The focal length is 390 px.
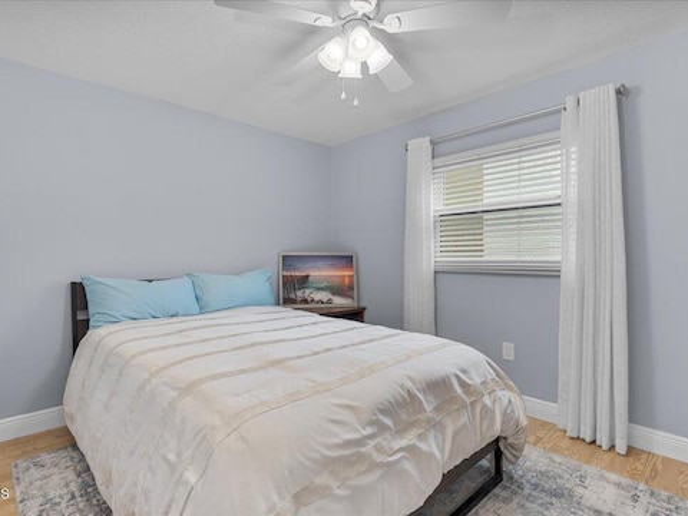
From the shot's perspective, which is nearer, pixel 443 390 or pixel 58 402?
pixel 443 390

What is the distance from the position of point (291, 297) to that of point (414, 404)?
232 cm

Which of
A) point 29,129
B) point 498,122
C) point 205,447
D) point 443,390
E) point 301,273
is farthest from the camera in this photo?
point 301,273

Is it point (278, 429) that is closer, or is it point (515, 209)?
point (278, 429)

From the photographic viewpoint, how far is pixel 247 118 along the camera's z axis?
10.8ft

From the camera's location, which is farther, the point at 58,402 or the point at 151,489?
the point at 58,402

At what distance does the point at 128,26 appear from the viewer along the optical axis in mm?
1913

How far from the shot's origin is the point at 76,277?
244 centimetres

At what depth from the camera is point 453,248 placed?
128 inches

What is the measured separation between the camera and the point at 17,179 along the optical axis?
87.3 inches

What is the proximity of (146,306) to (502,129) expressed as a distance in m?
2.78

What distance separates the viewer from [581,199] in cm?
251

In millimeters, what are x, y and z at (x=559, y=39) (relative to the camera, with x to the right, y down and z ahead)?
(1177, -1207, 2263)

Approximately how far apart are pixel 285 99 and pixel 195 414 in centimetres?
246

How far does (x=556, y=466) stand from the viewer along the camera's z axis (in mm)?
2166

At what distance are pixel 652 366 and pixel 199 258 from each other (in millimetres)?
3085

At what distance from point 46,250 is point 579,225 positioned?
11.0ft

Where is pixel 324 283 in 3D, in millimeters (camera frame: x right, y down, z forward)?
(-203, 245, 3767)

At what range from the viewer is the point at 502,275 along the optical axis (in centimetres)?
296

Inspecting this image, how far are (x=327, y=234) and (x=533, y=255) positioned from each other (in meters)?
2.03

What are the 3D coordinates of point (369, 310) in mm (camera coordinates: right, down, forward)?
(229, 514, 3843)

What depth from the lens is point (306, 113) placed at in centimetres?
324

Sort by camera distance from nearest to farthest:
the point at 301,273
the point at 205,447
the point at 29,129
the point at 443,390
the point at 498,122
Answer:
the point at 205,447, the point at 443,390, the point at 29,129, the point at 498,122, the point at 301,273
